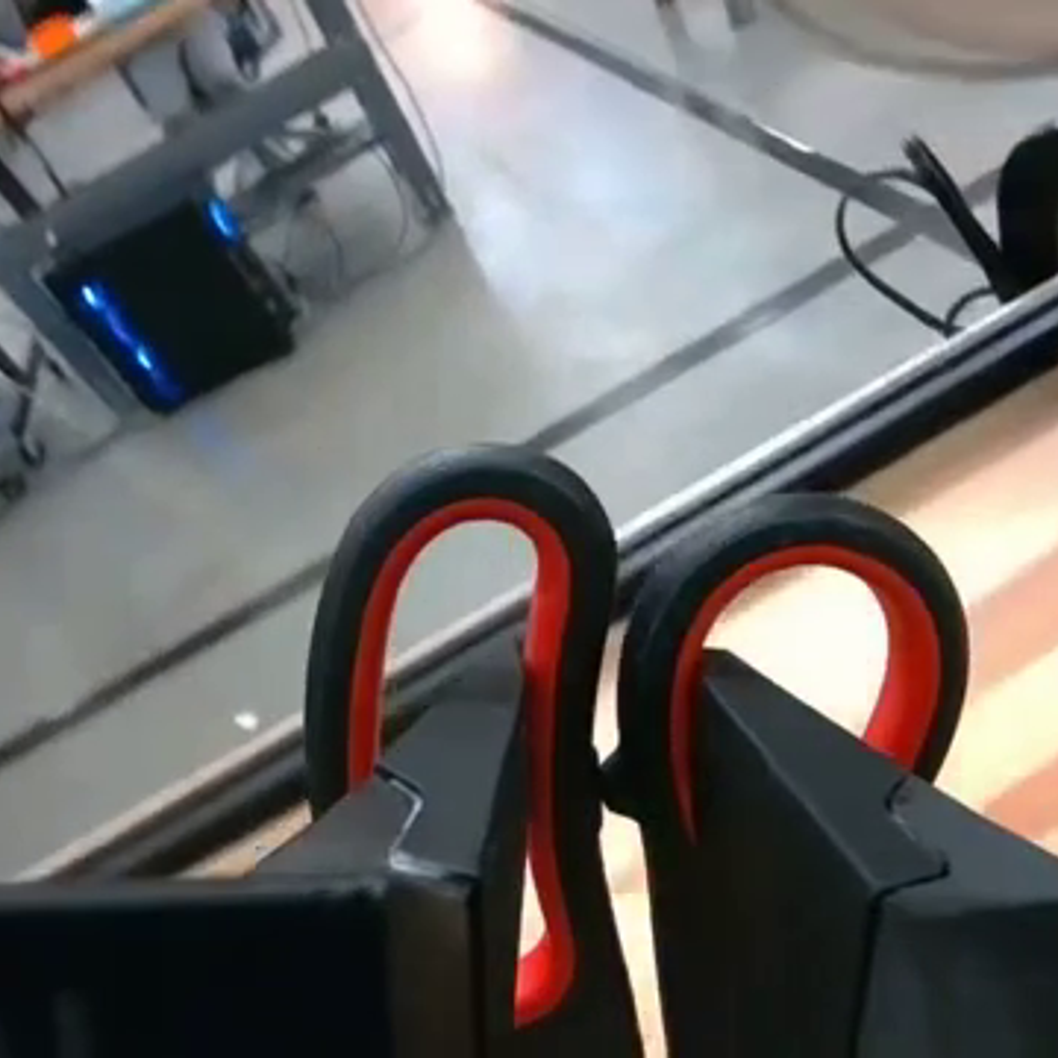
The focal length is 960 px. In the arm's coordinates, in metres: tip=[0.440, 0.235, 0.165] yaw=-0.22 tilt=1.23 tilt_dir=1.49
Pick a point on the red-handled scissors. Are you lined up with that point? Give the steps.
Red-handled scissors: pixel (645, 636)
Where the gripper would land, going straight down: (632, 703)
Error right in the image ~ 0.006 m
Error up in the image ~ -0.002 m
Image right, in the arm's axes = (cos(yaw), sin(yaw)) = (cos(-0.22), sin(-0.22)) = (0.976, -0.218)
Image up, in the arm's axes = (-sin(yaw), cos(yaw)) = (0.218, 0.976)
Move = error right * image right + error up * image up = 0.006 * (0.976, -0.218) + (-0.002) * (0.218, 0.976) = (0.005, -0.003) m
Target = tip + move = (0.440, 0.235) + (0.005, -0.003) = (0.445, 0.232) m
Length of the move = sqrt(0.005**2 + (-0.003)**2) = 0.006 m
Lined up (within 0.02 m)? 0.006 < 0.02, so yes
